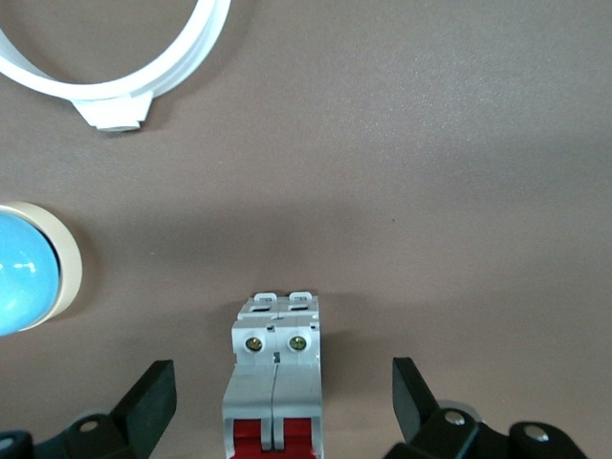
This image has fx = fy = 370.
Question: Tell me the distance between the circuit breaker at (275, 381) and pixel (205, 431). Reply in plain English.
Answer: It comes to 9.6 centimetres.

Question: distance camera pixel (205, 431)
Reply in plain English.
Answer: Maybe 20.5 centimetres.

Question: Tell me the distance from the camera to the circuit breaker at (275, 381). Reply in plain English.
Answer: The depth is 14.1 centimetres.

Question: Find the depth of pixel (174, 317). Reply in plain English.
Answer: Approximately 19.3 centimetres.

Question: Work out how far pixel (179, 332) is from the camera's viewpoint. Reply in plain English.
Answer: I'd say 19.5 centimetres.

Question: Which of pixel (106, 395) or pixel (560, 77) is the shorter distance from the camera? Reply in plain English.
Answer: Pixel (560, 77) is closer.

